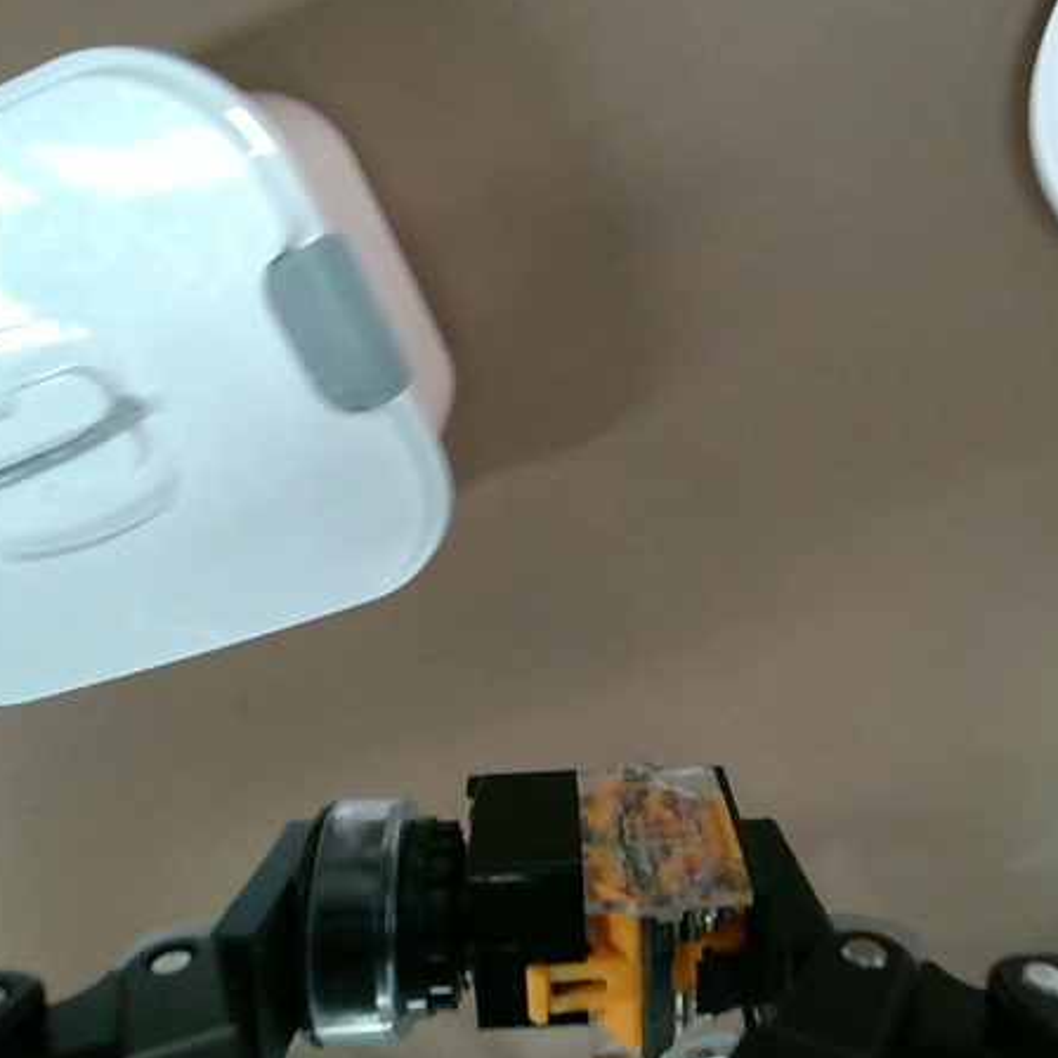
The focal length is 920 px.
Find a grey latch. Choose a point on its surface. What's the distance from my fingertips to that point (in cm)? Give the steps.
Where the fingertips would meet: at (533, 853), depth ≈ 16.4 cm
Grey latch: at (322, 298), depth ≈ 34.4 cm
Forward = object depth - fingertip depth = 34.4 - 16.4 = 18.0 cm
Right of the fingertips ≈ -9.2 cm
Down from the fingertips ≈ -14.4 cm
Straight-line distance = √(forward² + right² + down²) = √(18.0² + (-9.2)² + (-14.4)²) = 24.8 cm
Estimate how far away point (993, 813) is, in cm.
65.2
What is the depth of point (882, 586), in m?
0.567
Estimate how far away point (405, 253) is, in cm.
49.1
